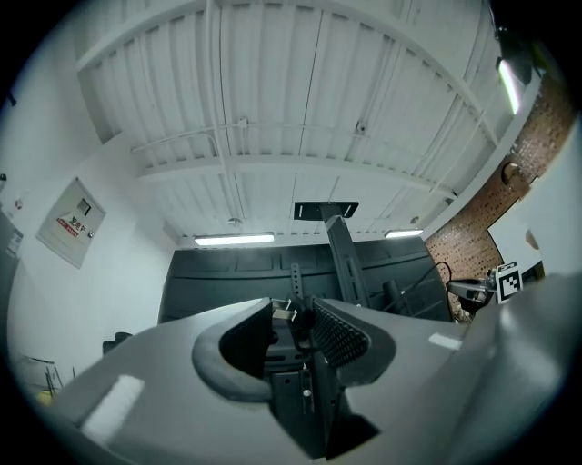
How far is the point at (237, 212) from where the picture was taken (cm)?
203.7 centimetres or so.

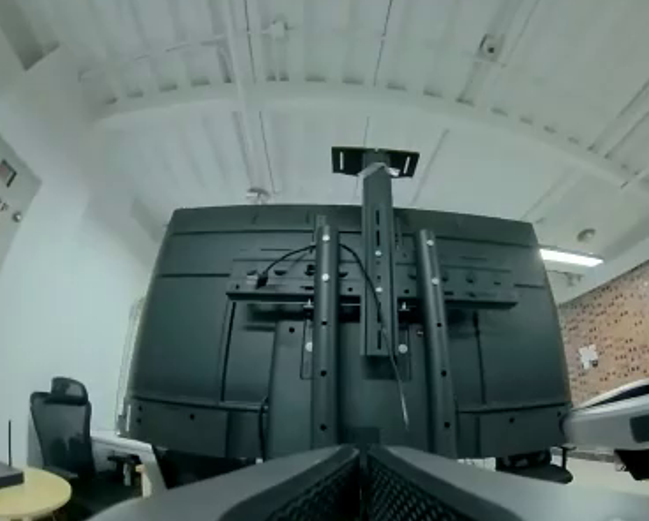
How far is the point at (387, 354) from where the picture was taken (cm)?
46.8 centimetres or so.

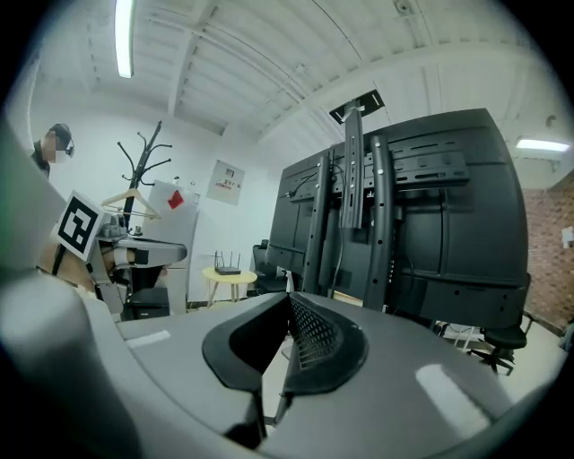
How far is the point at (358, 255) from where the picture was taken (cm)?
39.9 centimetres or so.

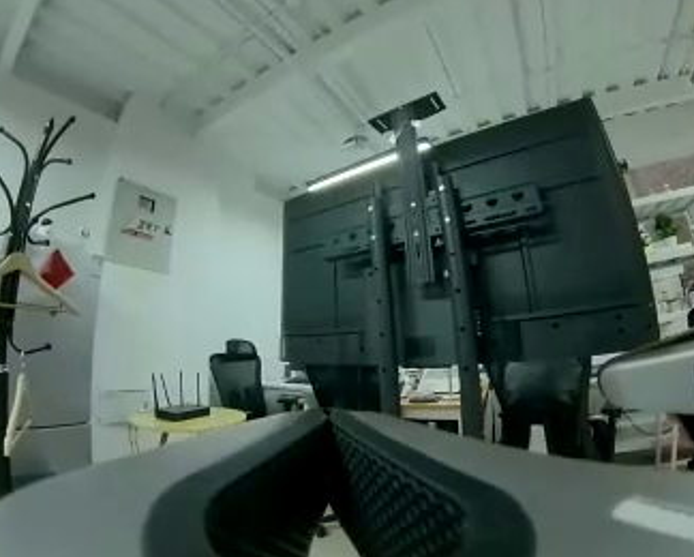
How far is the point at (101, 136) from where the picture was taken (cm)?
183.8 centimetres or so.

